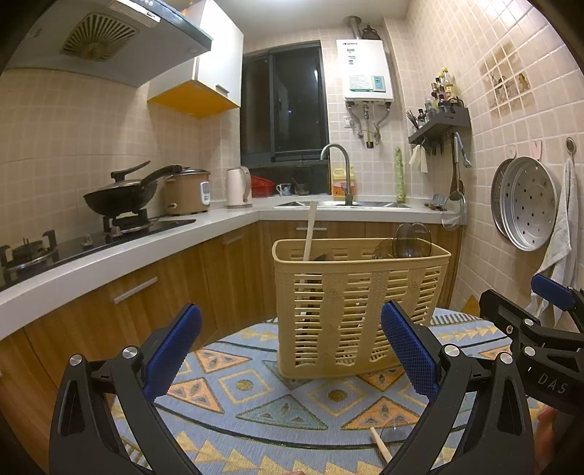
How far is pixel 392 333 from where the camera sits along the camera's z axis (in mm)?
94

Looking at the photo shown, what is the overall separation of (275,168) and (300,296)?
5.225 ft

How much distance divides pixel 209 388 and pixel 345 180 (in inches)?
55.92

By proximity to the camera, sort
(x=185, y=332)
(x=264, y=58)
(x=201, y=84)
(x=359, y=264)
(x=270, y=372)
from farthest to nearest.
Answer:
(x=264, y=58) > (x=201, y=84) > (x=270, y=372) > (x=359, y=264) > (x=185, y=332)

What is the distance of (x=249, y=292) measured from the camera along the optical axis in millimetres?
1060

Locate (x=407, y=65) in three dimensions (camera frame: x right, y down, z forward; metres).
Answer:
(0.796, -1.214, 1.029)

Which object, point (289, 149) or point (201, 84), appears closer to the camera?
point (201, 84)

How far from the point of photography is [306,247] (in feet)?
0.811

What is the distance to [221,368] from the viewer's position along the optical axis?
23.4 cm

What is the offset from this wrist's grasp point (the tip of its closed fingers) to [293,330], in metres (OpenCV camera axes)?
(0.002, 0.051, 0.077)

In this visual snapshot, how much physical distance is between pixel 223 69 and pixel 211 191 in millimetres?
848

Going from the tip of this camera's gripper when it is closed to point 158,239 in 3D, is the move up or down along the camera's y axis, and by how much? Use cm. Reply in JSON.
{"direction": "up", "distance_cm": 4.3}

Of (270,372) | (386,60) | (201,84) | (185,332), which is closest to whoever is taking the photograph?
(185,332)

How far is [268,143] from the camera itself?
1.642m

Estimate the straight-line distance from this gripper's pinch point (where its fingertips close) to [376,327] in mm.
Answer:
129

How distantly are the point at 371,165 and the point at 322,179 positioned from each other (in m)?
0.376

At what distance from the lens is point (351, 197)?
1348mm

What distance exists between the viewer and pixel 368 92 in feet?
3.891

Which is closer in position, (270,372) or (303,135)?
(270,372)

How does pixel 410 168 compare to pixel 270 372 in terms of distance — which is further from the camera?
pixel 410 168

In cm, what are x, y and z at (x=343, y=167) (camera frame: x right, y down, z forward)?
(35.8, -51.5, 145.8)

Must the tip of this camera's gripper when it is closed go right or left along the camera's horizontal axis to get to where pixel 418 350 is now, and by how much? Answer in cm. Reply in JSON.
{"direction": "right", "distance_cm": 4.9}

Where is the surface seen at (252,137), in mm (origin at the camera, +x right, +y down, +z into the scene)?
(-317, -851, 1660)

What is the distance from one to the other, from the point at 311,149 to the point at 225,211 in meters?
0.817

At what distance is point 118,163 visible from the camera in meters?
0.809

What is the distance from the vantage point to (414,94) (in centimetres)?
108.0

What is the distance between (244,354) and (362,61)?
1738 mm
